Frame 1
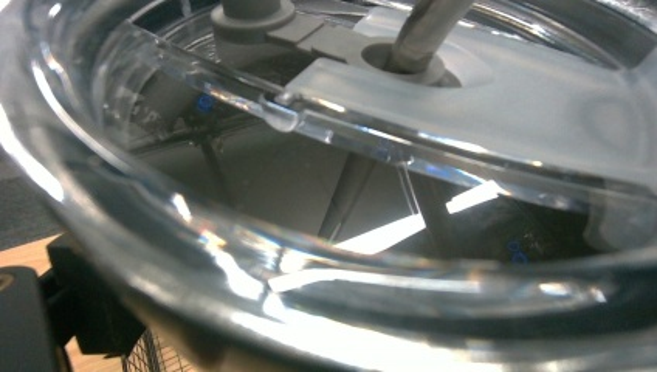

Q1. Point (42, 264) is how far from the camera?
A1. 0.381 m.

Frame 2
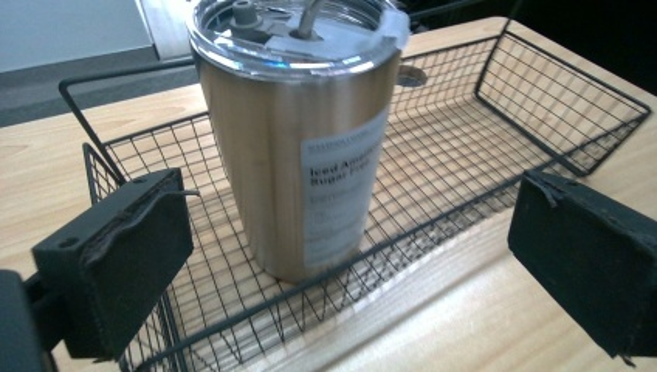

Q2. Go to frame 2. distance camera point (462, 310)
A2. 0.224 m.

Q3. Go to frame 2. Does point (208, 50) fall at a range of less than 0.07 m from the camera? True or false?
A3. False.

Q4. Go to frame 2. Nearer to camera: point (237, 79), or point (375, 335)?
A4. Point (237, 79).

